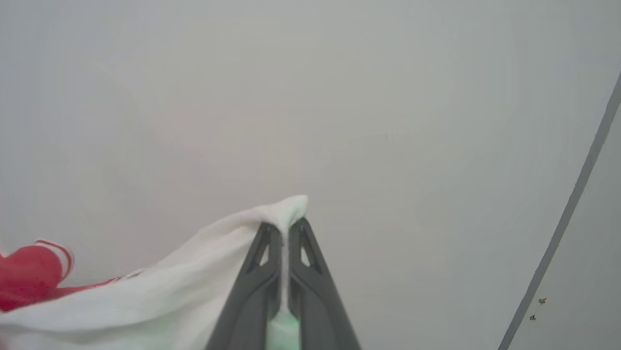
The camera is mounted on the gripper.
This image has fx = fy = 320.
The depth of point [531, 88] is 0.412 m.
Point [569, 107] lies at roughly 0.414 m from the camera.
The estimated distance from point [602, 239] to point [372, 128] is 0.367 m.
The 3D distance between point [551, 18] and point [607, 218] comes to 0.285 m.
The range from the camera to point [372, 128] is 0.430 m.
